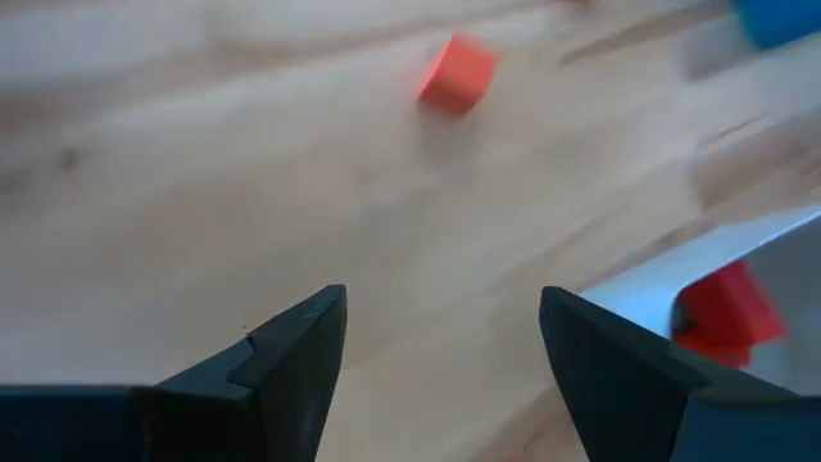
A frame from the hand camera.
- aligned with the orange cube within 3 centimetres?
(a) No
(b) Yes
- a
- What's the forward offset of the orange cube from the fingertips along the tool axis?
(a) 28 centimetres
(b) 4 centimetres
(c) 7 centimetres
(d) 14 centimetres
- d
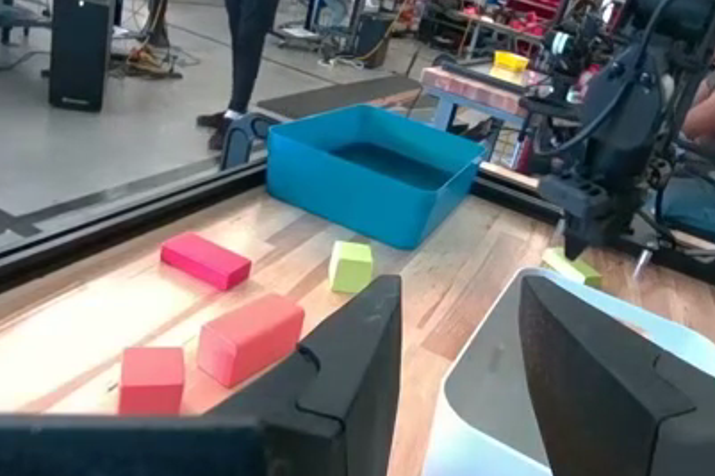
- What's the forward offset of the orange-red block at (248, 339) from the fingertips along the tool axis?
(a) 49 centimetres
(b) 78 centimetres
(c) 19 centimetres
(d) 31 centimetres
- c
